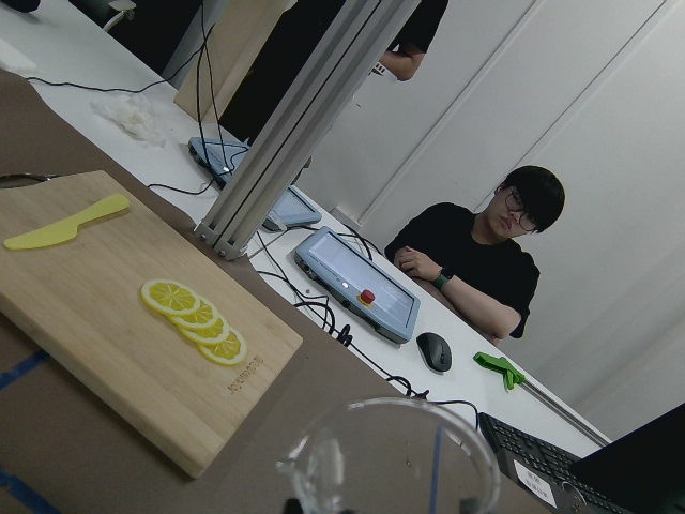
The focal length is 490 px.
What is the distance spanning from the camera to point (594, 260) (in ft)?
7.864

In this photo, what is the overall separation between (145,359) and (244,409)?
101mm

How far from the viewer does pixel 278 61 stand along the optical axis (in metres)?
1.496

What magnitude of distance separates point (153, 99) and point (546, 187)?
1097 millimetres

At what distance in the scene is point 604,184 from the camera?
2.286m

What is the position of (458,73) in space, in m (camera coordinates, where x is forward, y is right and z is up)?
(2.282, 0.529, 0.839)

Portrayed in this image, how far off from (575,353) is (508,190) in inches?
57.01

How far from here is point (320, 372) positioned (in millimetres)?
606

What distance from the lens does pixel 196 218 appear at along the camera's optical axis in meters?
0.903

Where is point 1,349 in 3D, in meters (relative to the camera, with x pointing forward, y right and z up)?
(0.379, -0.263, -0.072)

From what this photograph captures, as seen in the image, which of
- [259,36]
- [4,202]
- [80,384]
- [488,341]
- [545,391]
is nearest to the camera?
[80,384]

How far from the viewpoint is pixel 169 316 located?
0.482m

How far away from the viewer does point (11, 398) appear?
0.355 m

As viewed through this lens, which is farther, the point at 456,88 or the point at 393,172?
the point at 393,172

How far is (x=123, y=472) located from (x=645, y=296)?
102.06 inches

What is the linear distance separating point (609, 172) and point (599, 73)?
442 mm

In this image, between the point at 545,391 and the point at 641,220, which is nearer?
the point at 545,391

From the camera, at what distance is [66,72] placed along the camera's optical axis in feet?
3.381

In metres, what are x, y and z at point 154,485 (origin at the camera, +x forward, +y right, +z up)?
(0.373, -0.143, -0.174)

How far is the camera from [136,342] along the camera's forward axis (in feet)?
1.451

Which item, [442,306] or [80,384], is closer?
[80,384]

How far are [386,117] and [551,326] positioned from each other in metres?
1.347

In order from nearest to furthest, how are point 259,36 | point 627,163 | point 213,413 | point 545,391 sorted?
point 213,413
point 259,36
point 545,391
point 627,163
